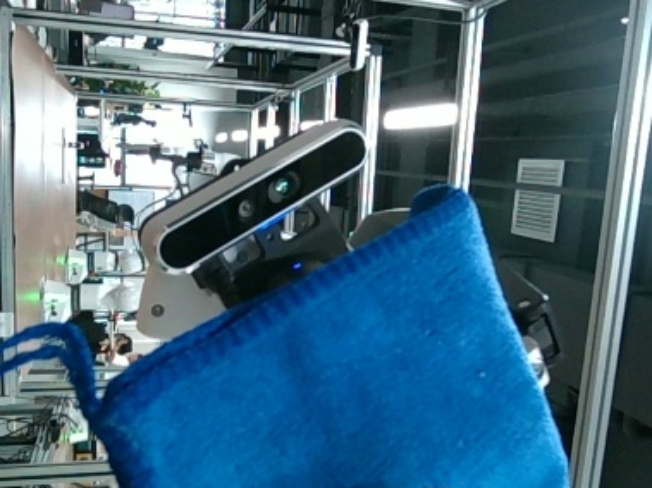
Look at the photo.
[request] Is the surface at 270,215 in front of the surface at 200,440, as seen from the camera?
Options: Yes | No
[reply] No
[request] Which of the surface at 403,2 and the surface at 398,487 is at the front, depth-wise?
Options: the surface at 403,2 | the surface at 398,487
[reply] the surface at 398,487
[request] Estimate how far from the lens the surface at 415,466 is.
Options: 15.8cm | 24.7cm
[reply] 15.8cm
